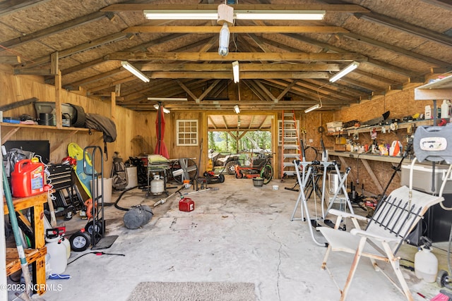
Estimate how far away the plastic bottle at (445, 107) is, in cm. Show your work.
Opposite edges: (445, 99), (444, 118)
Physical size ≈ 28.9 cm
Size in the image = sqrt((445 - 444)^2 + (118 - 99)^2) = 19 px
Focal length ≈ 220 px
Depth = focal length * physical size / size in the image = 220 * 28.9 / 19 = 334.6 cm
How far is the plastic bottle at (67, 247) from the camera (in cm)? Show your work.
Opposite edges: (60, 236), (69, 256)
Physical size ≈ 27.6 cm
Size in the image = sqrt((69 - 60)^2 + (256 - 236)^2) = 22 px
Depth = focal length * physical size / size in the image = 220 * 27.6 / 22 = 276.0 cm
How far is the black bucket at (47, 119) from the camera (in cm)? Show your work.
Opposite edges: (38, 119), (55, 119)
Physical size ≈ 31.7 cm
Size in the image = 55 - 38 = 17 px
Depth = focal length * physical size / size in the image = 220 * 31.7 / 17 = 410.2 cm
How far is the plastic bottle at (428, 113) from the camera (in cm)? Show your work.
Opposite edges: (427, 105), (427, 119)
Physical size ≈ 25.3 cm
Size in the image = 119 - 105 = 14 px
Depth = focal length * physical size / size in the image = 220 * 25.3 / 14 = 397.6 cm
